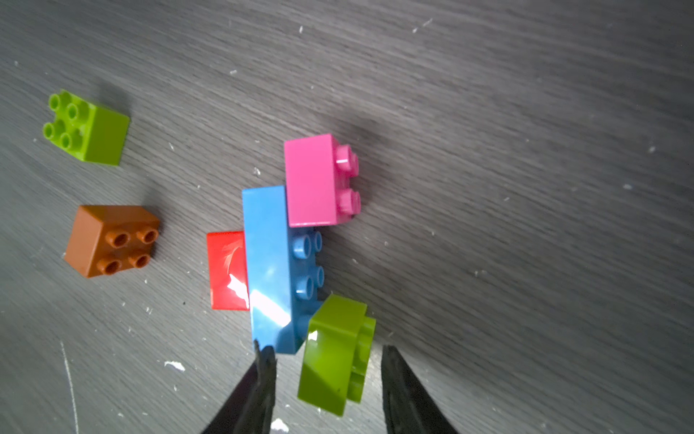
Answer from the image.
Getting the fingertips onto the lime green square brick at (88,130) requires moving 14.5 cm left, 6.8 cm up and 8.1 cm forward.
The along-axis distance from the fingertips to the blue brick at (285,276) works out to 1.0 cm.
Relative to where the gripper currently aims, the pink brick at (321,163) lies 0.7 cm left and 6.5 cm up.
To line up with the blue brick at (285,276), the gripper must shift left.
